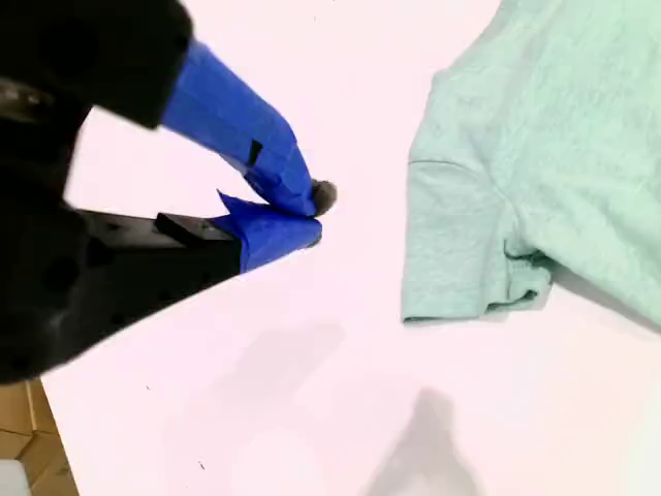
Determine whether pixel column 274, row 315 is positioned at a distance of less than 0.12 m from the camera. Write 1 for yes and 0 for no.
0

Determine whether pixel column 553, row 391 is positioned at a distance of less than 0.07 m from the camera. Write 1 for yes and 0 for no.
0

Determine whether pixel column 337, row 333 is positioned at a distance of less than 0.1 m from the camera. Write 1 for yes and 0 for no.
0

